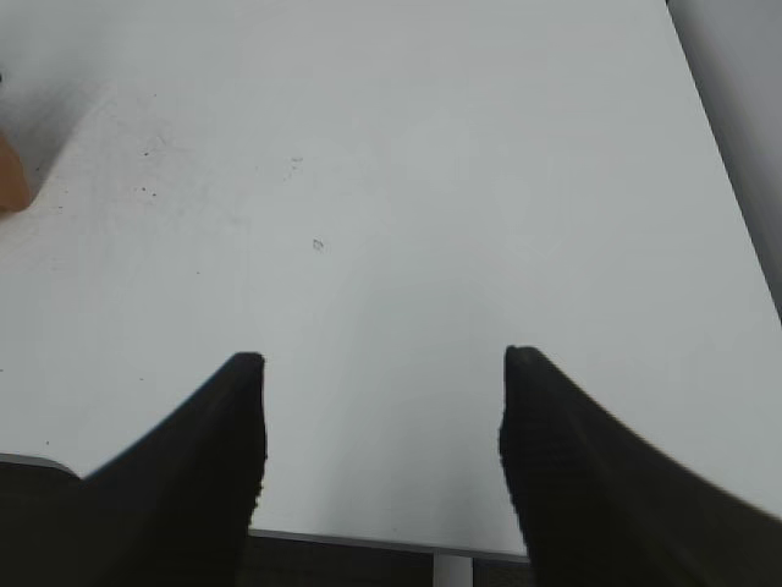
* **left or right the bottle at <9, 179>:** Left
